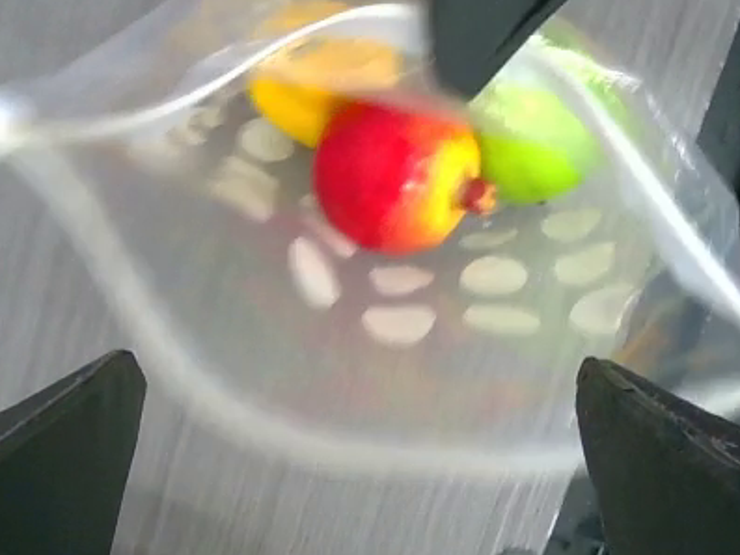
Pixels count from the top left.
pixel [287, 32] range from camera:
19 cm.
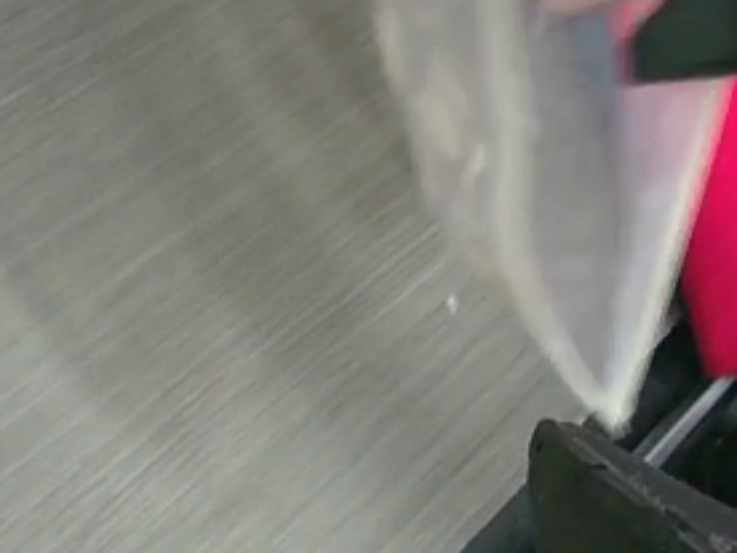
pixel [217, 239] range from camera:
45 cm.
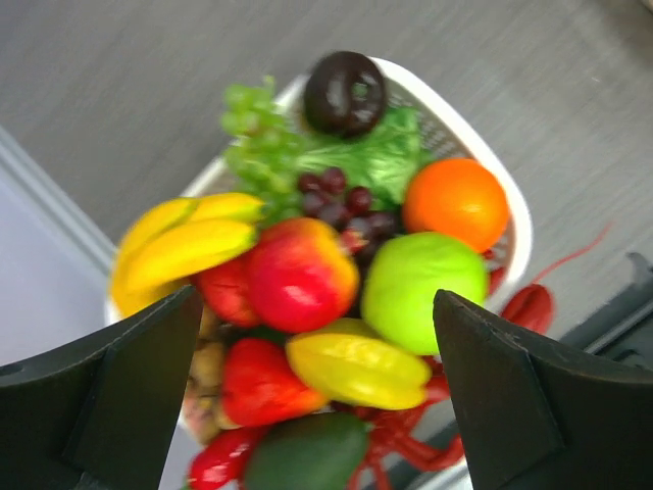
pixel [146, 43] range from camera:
41 cm.
